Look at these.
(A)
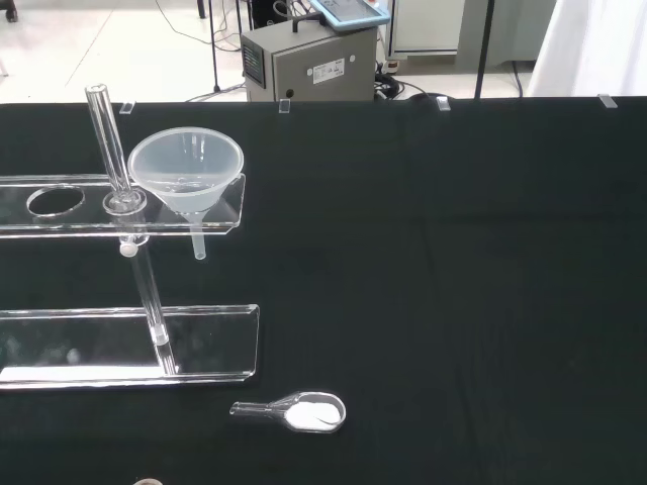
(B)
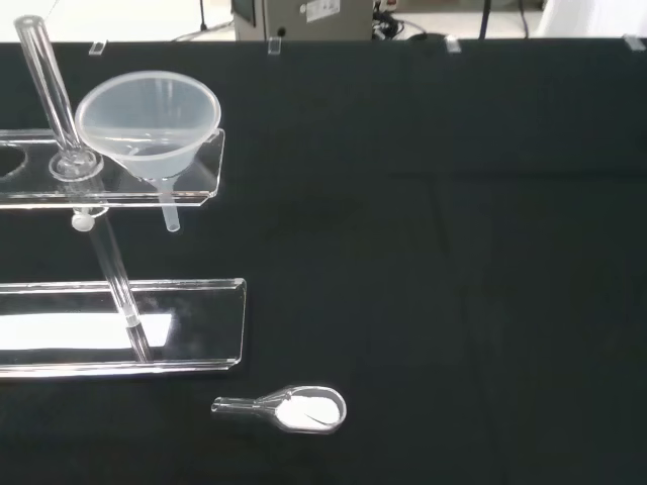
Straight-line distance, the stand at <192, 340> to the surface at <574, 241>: 39.8 centimetres.
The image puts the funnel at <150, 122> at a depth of 42.1 centimetres.
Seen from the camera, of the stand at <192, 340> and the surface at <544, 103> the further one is the surface at <544, 103>.
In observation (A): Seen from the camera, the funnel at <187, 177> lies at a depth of 51.5 centimetres.
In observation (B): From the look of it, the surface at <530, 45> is 94.8 centimetres from the camera.
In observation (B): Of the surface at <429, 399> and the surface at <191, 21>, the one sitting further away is the surface at <191, 21>.
